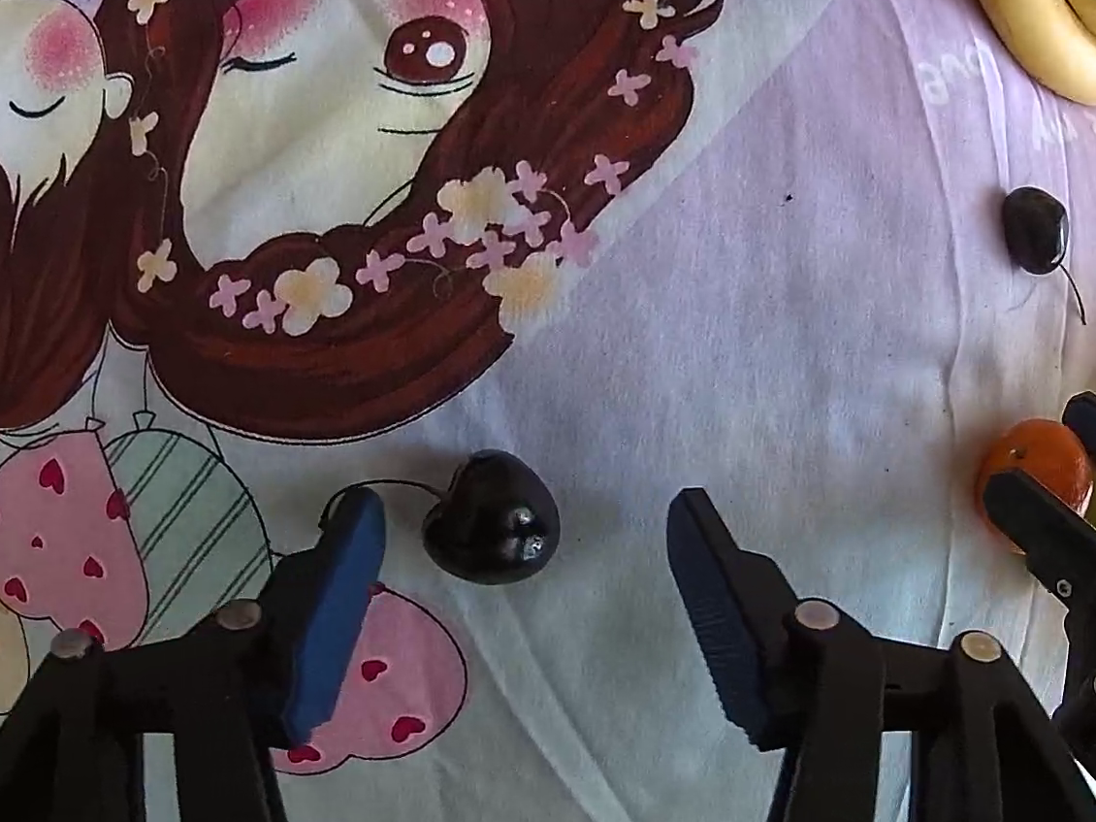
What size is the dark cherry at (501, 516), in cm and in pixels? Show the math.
True size ~ 2.6 cm
Edges: (461, 578), (533, 470)
Apparent size = sqrt((533 - 461)**2 + (578 - 470)**2) = 130 px
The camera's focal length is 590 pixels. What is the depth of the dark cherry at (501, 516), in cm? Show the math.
Distance from the camera = focal length * true size / apparent size = 590 * 2.6 / 130 = 11.8 cm
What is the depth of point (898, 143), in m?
0.136
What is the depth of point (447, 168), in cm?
12.8
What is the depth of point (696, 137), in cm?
13.2
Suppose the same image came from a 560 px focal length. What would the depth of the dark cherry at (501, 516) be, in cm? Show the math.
Distance from the camera = focal length * true size / apparent size = 560 * 2.6 / 130 = 11.2 cm
